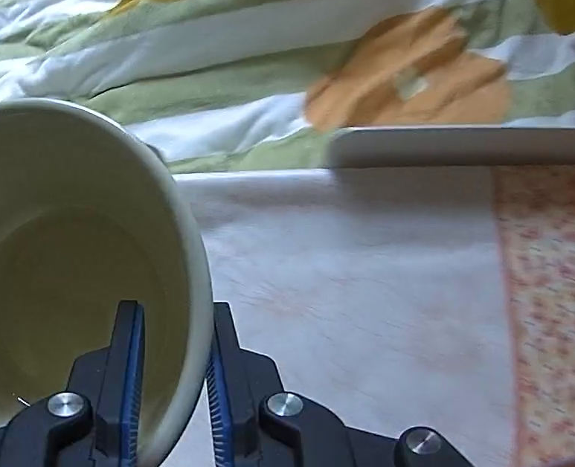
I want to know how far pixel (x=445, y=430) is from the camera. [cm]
23.1 cm.
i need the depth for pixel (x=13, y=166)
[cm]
11.6 cm.
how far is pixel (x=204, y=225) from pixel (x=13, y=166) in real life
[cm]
16.4 cm.
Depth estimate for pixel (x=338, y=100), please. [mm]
537 mm.
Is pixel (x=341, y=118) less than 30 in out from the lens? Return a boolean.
True
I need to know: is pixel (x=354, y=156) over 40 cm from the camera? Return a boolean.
False
